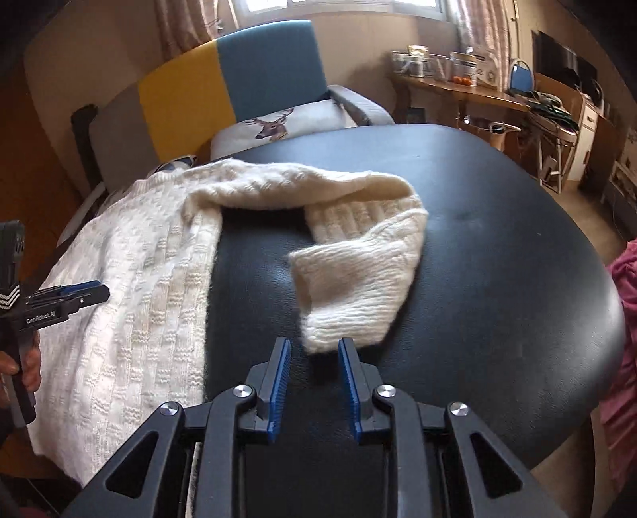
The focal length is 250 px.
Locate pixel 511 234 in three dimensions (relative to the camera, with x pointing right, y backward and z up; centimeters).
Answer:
(21.2, -19.5, 4.6)

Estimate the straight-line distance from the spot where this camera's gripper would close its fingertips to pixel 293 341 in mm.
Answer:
46

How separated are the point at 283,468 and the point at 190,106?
3.559ft

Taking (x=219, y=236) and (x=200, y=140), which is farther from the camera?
(x=200, y=140)

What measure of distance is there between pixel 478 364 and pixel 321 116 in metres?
0.791

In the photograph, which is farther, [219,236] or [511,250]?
[219,236]

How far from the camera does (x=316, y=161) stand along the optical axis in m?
0.337

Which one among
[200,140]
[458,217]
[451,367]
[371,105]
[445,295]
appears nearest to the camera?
[451,367]

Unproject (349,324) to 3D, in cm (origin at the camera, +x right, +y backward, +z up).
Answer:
(2.2, -14.9, -2.9)

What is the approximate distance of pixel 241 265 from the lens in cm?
22.5

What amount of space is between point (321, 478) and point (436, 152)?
425 millimetres

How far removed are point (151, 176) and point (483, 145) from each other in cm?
64.9

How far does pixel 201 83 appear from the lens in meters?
0.642

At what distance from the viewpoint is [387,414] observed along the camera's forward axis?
0.068 m

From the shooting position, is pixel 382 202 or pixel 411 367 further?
pixel 382 202

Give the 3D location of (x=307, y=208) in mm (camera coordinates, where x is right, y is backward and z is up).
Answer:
(-7, -244, 72)

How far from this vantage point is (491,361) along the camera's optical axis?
0.132 metres

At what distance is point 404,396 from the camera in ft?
0.235

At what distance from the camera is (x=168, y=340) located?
0.558ft

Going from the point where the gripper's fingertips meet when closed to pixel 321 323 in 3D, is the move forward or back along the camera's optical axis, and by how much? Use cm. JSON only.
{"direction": "forward", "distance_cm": 2.3}

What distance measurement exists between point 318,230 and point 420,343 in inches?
5.34

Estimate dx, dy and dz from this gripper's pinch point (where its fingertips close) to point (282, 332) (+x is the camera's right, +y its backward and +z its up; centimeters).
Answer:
(-2.4, -4.8, -0.3)

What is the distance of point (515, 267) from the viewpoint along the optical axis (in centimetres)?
17.2

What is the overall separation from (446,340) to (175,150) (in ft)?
3.607

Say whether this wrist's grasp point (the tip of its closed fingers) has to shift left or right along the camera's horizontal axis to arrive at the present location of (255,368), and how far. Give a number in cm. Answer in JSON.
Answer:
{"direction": "left", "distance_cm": 2.4}

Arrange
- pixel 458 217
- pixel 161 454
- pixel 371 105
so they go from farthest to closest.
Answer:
1. pixel 371 105
2. pixel 458 217
3. pixel 161 454

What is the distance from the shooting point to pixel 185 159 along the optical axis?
78.7cm
